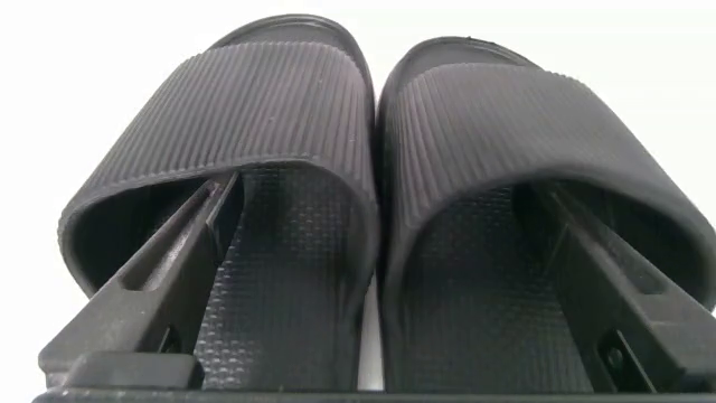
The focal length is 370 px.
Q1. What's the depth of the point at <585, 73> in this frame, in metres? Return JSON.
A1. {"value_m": 0.207}

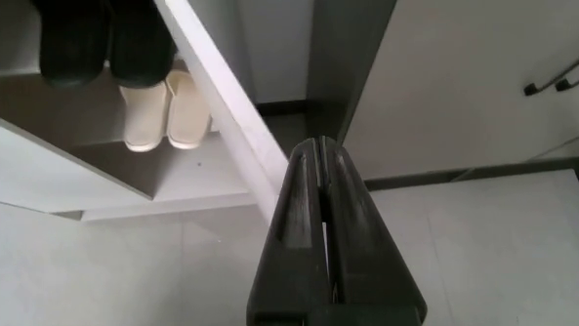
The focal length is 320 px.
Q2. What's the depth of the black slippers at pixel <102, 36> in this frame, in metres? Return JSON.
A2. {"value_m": 0.421}

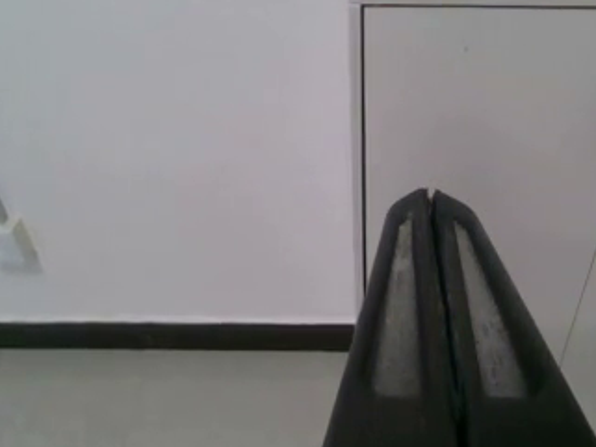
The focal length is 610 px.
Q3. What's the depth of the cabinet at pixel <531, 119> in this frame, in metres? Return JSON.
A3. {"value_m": 0.521}

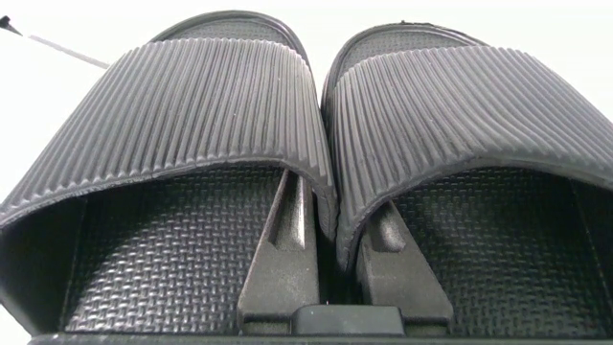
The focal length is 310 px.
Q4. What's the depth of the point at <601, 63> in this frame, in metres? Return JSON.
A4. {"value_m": 0.312}

